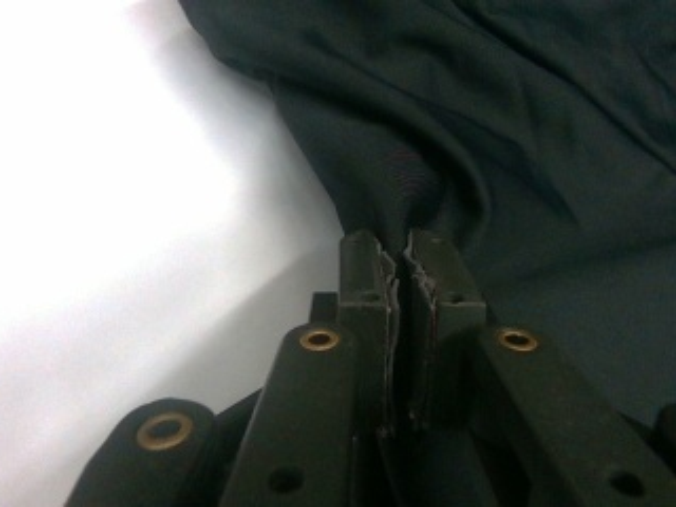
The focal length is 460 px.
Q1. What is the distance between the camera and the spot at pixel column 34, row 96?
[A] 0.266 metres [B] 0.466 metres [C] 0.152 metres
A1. C

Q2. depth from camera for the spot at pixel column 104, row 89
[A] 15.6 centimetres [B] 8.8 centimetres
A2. A

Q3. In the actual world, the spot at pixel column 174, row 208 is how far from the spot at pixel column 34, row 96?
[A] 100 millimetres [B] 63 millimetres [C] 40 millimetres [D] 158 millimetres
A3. B

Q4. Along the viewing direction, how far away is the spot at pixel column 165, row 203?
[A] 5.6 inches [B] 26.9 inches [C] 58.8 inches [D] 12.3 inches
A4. A

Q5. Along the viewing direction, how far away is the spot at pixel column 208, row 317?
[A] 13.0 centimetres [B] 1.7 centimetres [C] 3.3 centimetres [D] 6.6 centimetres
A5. A

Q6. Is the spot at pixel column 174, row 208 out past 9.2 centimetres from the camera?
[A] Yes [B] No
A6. A

